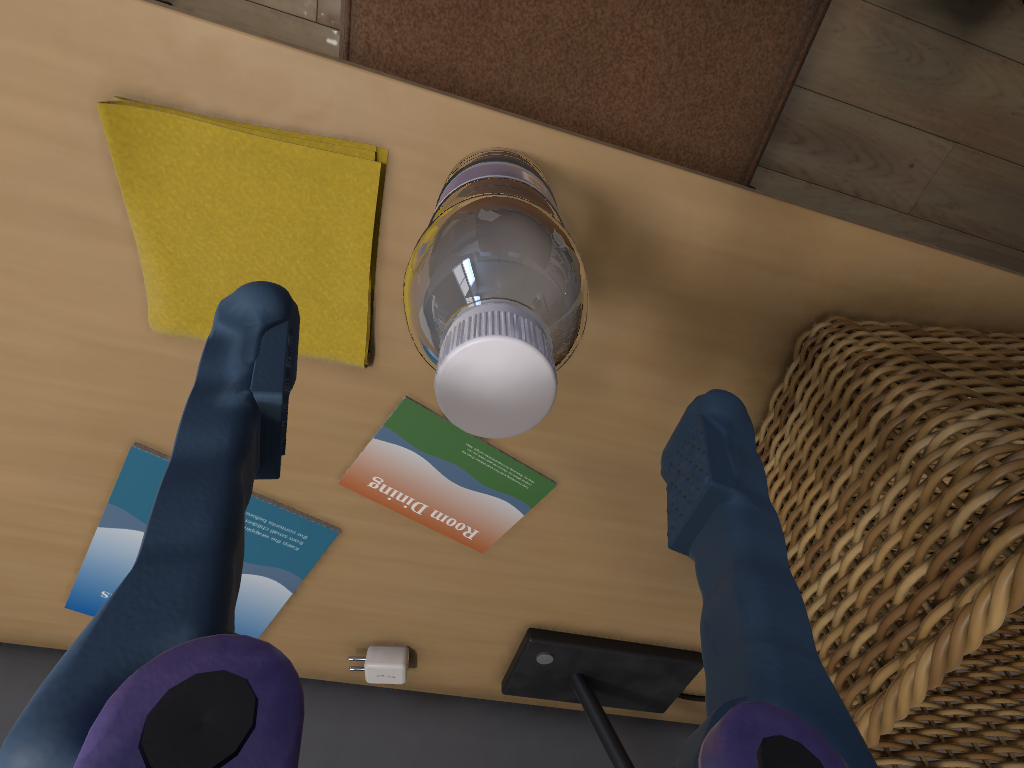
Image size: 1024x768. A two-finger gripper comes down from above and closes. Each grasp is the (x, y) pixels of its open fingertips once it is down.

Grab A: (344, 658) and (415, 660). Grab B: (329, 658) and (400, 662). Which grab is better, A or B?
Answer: A

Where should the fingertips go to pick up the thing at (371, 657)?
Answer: [[345, 647], [413, 666]]

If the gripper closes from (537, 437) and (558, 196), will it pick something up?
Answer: Yes

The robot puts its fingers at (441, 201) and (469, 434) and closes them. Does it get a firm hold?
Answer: Yes

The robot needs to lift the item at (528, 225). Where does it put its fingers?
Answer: [[405, 331], [586, 330]]

